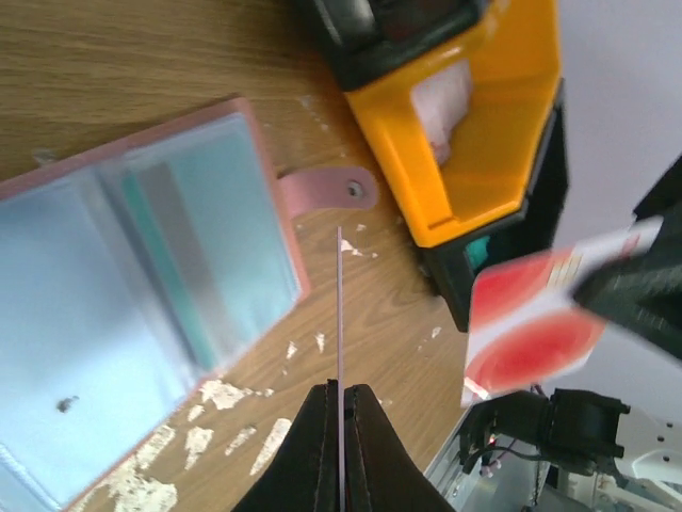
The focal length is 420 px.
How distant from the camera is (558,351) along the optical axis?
0.151 m

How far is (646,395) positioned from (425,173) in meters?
0.749

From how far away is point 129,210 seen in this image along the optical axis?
14.0cm

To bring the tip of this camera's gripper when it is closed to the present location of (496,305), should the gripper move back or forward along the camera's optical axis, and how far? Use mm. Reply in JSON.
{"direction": "forward", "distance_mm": 24}

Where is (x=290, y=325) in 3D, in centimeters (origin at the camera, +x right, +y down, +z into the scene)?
(-2.6, 3.5, 22.6)

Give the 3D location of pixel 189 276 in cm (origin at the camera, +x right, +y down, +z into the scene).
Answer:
(-5.8, 0.6, 16.2)

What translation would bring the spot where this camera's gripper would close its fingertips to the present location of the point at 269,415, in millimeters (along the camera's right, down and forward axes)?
(-38, 48, 126)

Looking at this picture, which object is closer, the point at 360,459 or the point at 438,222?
the point at 360,459

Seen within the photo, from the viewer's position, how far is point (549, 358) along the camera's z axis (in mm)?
153

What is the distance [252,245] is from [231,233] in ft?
0.043

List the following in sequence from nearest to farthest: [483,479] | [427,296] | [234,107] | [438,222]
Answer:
[234,107] → [438,222] → [427,296] → [483,479]

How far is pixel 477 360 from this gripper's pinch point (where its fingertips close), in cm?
6.5

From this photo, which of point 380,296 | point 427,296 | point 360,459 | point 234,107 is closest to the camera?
point 360,459

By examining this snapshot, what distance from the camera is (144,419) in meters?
0.154

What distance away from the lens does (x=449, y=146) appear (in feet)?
0.997

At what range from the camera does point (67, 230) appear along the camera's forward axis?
0.126 m

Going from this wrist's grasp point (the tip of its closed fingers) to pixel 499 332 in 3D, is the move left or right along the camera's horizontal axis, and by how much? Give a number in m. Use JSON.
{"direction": "right", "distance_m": 0.050}

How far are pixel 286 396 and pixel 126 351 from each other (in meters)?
0.105

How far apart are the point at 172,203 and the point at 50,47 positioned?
0.057m

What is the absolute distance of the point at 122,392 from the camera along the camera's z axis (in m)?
0.146

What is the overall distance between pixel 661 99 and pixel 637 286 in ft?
2.044

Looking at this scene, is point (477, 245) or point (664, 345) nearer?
point (664, 345)

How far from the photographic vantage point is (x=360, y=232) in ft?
0.879

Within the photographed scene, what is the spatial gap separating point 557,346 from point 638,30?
631 millimetres

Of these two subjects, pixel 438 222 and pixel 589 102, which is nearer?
pixel 438 222

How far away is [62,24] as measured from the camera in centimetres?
12.6

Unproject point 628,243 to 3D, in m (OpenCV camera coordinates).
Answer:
(0.079, -0.005, 0.113)
